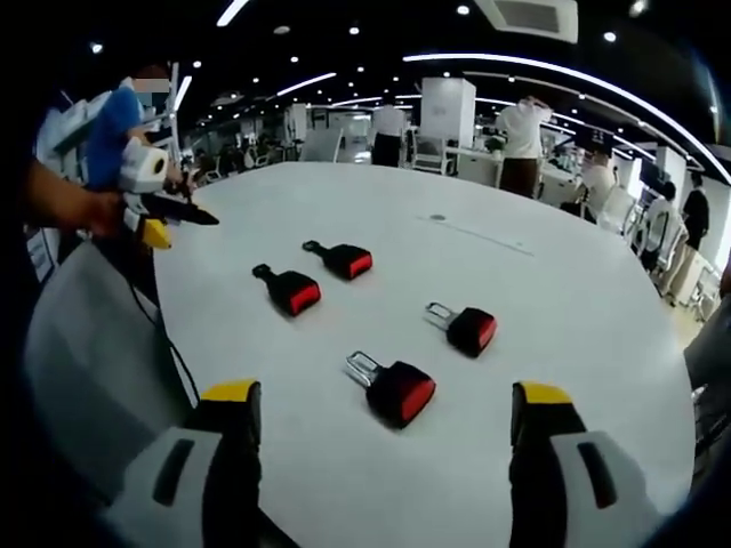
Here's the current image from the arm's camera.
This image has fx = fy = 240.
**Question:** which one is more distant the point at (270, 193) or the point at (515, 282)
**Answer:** The point at (270, 193)

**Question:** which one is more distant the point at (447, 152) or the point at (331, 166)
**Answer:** The point at (447, 152)

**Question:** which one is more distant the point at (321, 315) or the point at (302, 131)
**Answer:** The point at (302, 131)

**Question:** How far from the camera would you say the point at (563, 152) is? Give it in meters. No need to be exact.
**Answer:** About 3.1 metres

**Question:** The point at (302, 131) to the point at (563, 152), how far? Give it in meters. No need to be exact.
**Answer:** About 6.2 metres

